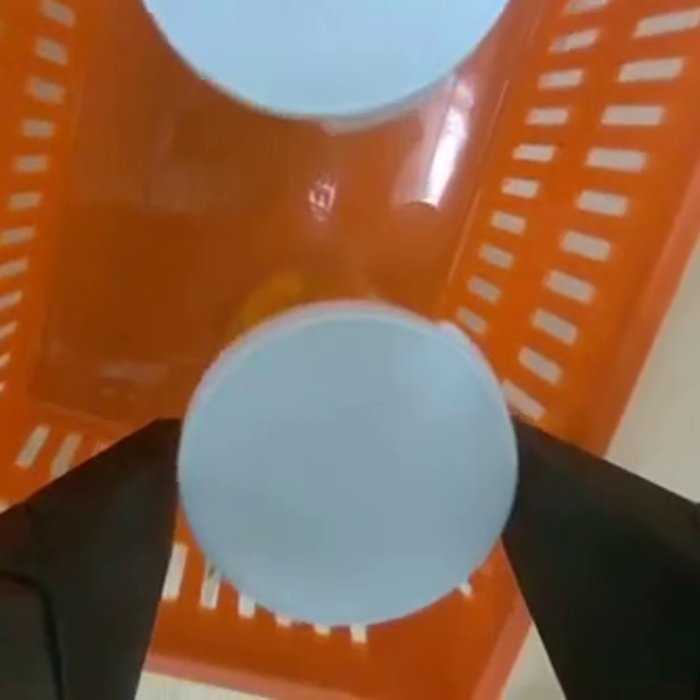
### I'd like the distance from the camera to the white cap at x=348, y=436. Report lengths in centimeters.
About 9 cm.

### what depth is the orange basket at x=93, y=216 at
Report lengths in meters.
Somewhere near 0.15 m.

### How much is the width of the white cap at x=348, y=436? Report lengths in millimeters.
I'd put it at 43 mm.

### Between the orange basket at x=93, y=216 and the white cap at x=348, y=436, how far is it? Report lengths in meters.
Looks like 0.09 m.

